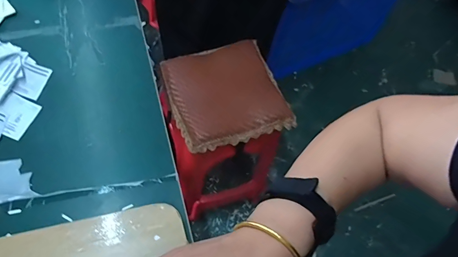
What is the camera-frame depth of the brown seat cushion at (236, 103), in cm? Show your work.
Edges: (171, 117), (280, 89)
Actual span across the view ~ 28.9 cm
Apparent span = sqrt((280 - 171)**2 + (117 - 89)**2) = 113 px
Focal length ~ 330 px
Distance from the camera = focal length * actual span / apparent span = 330 * 28.9 / 113 = 84.4 cm
